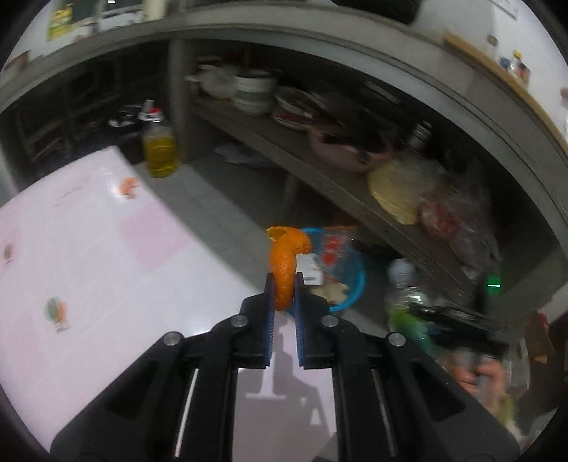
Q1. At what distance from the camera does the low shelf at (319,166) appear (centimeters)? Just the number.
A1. 58.6

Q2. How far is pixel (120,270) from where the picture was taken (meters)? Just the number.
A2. 0.193

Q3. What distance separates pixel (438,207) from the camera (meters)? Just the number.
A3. 0.439

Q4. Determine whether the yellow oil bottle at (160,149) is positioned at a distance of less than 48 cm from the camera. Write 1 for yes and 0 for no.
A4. 0

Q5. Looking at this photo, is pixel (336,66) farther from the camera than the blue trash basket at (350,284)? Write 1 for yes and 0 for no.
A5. 1

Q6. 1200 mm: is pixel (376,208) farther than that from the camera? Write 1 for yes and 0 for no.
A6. 0

